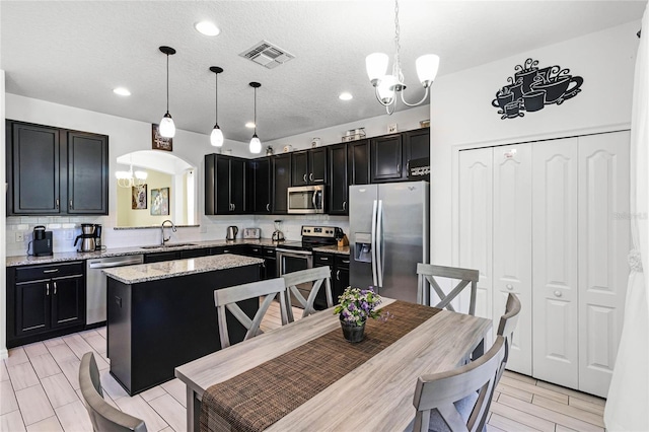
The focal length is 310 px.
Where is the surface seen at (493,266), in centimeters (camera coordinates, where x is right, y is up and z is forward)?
(157, -47, 292)

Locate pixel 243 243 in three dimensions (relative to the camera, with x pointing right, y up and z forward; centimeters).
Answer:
(-136, -47, 529)

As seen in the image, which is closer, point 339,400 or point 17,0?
point 339,400

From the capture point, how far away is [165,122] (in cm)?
249

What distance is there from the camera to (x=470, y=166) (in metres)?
3.02

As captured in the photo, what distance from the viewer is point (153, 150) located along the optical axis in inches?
192

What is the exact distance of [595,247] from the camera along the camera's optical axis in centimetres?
244

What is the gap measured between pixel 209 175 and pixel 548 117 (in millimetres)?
4773

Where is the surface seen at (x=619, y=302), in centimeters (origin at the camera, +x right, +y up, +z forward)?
(219, -64, 234)

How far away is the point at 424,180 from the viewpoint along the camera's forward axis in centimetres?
368

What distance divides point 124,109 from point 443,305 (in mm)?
4482

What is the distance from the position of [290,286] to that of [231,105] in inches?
112

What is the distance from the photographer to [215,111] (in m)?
4.25

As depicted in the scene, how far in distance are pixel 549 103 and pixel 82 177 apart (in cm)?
519

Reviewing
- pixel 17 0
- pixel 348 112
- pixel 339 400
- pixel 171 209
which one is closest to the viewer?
pixel 339 400

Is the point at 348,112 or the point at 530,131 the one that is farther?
the point at 348,112

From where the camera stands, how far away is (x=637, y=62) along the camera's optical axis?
194cm

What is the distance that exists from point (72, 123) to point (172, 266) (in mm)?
2816

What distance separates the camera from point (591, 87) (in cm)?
242

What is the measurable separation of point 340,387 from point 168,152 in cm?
496

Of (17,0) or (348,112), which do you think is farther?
(348,112)

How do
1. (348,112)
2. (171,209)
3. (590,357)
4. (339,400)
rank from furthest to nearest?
(171,209)
(348,112)
(590,357)
(339,400)

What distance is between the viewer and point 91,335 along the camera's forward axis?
3705mm
